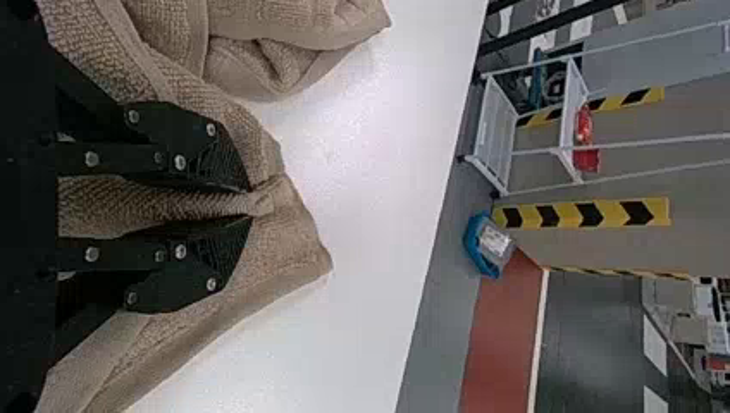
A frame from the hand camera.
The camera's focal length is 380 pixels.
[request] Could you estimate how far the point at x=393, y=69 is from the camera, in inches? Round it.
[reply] I'd say 12 inches.
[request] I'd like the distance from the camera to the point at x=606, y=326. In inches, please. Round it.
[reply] Around 148 inches.
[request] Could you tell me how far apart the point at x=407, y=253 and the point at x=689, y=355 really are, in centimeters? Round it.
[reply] 1072 centimeters or so.
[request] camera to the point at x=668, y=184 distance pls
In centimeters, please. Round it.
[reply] It's about 158 centimeters away.
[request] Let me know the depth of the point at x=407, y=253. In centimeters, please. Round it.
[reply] The point at x=407, y=253 sits about 30 centimeters away.
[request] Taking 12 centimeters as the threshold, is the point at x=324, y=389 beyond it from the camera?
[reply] yes
